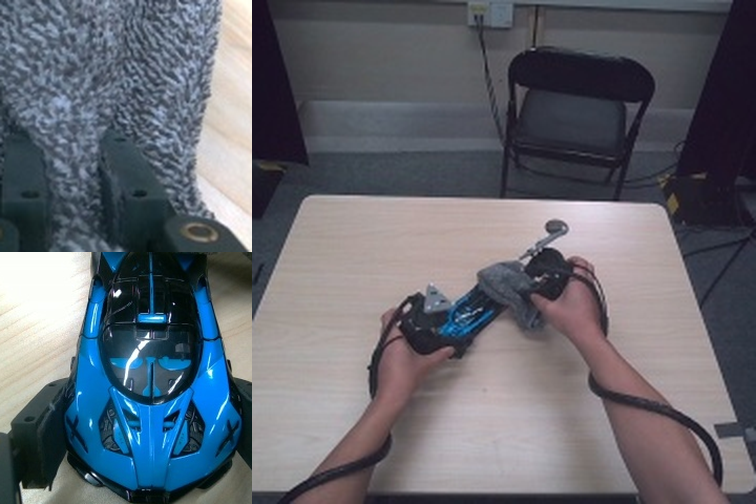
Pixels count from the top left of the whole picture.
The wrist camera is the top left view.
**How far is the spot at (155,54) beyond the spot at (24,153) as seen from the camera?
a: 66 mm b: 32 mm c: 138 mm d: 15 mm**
b: 32 mm

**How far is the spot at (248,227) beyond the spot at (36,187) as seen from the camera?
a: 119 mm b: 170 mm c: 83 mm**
c: 83 mm

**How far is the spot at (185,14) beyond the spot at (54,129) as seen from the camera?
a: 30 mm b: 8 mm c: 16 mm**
a: 30 mm

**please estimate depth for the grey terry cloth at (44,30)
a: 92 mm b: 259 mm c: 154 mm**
a: 92 mm

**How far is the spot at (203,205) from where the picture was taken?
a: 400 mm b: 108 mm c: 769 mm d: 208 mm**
b: 108 mm

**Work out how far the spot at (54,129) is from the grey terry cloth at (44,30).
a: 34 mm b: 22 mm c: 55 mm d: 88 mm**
b: 22 mm

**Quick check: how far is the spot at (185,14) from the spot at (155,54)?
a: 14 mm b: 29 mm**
a: 14 mm

